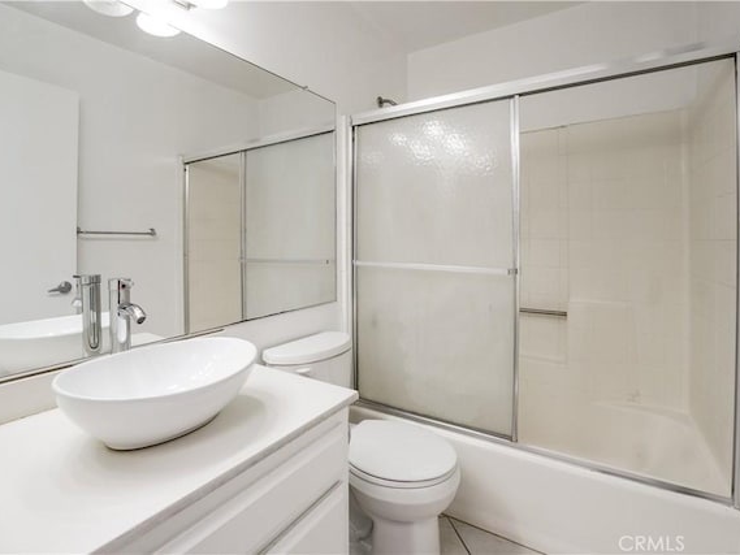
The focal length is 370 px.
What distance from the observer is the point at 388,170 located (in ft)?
6.27

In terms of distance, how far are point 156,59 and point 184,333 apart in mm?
888

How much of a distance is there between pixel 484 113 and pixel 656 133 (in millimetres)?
1117

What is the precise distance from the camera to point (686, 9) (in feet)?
6.21

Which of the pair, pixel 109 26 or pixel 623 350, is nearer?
pixel 109 26

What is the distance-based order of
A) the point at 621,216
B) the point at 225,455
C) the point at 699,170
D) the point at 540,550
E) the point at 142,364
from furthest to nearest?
the point at 621,216 → the point at 699,170 → the point at 540,550 → the point at 142,364 → the point at 225,455

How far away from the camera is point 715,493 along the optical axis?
128 cm

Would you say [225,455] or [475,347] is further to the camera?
[475,347]

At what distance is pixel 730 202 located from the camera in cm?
138

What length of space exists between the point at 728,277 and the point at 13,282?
2211 millimetres

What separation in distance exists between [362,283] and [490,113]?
102cm

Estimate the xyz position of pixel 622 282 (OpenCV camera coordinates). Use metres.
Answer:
(1.43, 0.03, 2.15)

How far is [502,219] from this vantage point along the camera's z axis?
1609mm

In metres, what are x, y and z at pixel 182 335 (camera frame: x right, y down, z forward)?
(-0.63, 0.20, 1.24)

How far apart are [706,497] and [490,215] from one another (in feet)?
4.03

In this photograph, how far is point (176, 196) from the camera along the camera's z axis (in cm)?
122

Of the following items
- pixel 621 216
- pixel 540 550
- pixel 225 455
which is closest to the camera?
pixel 225 455

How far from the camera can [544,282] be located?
235 cm

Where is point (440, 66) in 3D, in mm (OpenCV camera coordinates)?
(461, -1395, 2474)

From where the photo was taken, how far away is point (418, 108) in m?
1.76

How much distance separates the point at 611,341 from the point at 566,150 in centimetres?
115

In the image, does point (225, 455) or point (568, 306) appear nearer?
point (225, 455)

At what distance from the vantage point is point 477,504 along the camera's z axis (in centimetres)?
162
